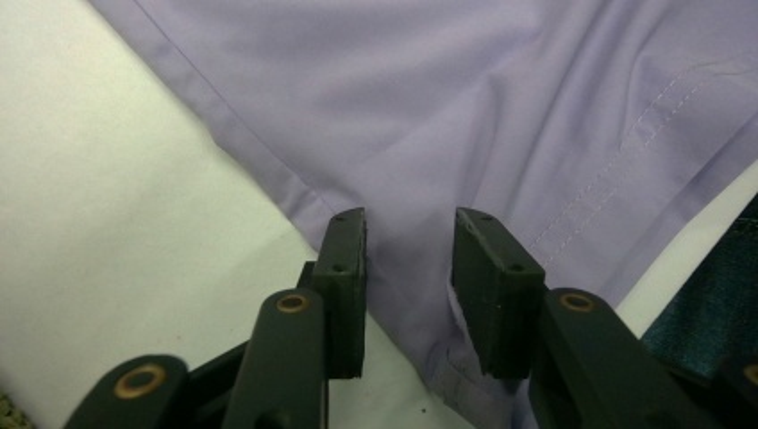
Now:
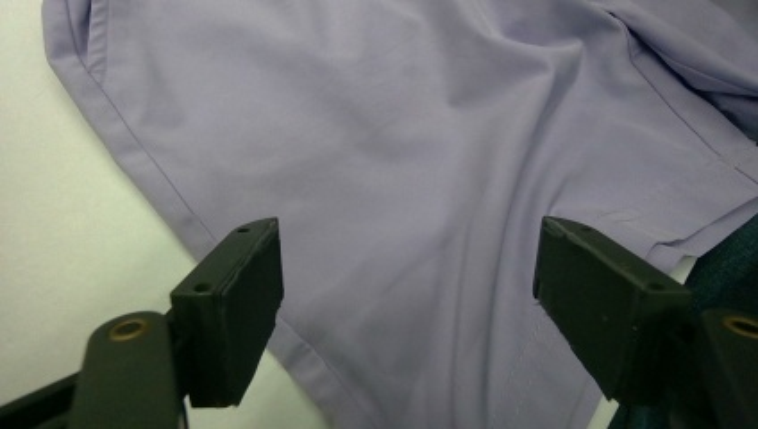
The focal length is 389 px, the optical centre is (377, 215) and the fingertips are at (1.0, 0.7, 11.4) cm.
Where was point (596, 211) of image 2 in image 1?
[691, 60]
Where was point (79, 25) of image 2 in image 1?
out of view
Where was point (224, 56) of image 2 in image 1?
out of view
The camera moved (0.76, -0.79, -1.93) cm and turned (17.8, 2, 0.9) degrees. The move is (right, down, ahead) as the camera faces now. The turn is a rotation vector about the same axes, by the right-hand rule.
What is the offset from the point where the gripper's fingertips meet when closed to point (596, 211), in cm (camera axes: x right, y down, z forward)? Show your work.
Match in image 1: (691, 60)
Lens distortion: small
With the camera's turn undone = (691, 60) rotated by (-17.8, -2, -0.9) degrees = (647, 186)
Shift in x = 647 - 596 = 51 px
Pixels from centre = 647 - 377 = 270 px
Depth = (focal length * move right - pixels from centre * move ahead) / shift = (389 * 0.76 - 270 * (-1.93)) / 51 = (295.64 - (-521.1)) / 51 = 816.74 / 51 = 16.0 cm
Right of the camera = (x - centre x) * depth / focal length = (596 - 377) * 16.0 / 389 = 9.0 cm
Down from the camera = (y - centre y) * depth / focal length = (211 - 215) * 16.0 / 389 = -0.2 cm
From the fingertips = (right, down, depth) - fingertips = (9.0, -0.2, 16.0) - (1.0, 0.7, 11.4) = (8.0, -0.9, 4.6) cm
Between the fingers? no
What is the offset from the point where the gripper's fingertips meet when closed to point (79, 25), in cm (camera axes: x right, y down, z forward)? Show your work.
Match in image 1: out of view, so can't triangulate
Depth: about 18.5 cm
Right of the camera = (x - centre x) * depth / focal length = (79 - 377) * 18.5 / 389 = -14.2 cm
Down from the camera = (y - centre y) * depth / focal length = (25 - 215) * 18.5 / 389 = -9.0 cm
From the fingertips = (right, down, depth) - fingertips = (-14.2, -9.0, 18.5) - (1.0, 0.7, 11.4) = (-15.2, -9.7, 7.1) cm
Between the fingers? no
